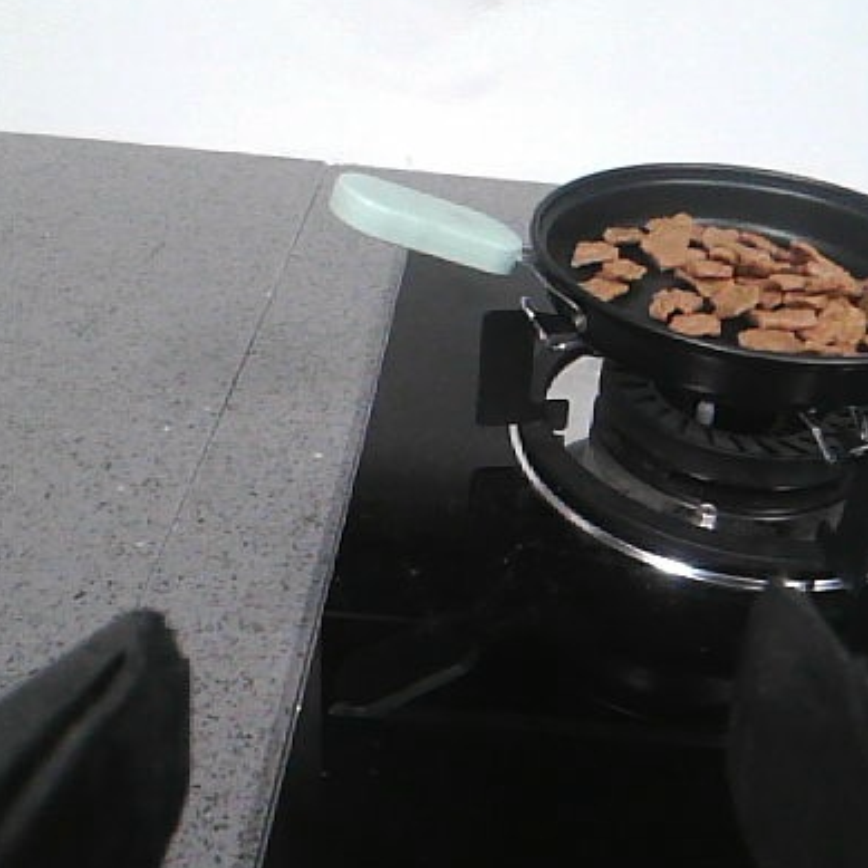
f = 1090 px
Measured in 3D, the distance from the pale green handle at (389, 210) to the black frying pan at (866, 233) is 218 millimetres.
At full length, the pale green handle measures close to 62 millimetres.
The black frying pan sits 449 millimetres from the camera.
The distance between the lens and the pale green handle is 333 millimetres.
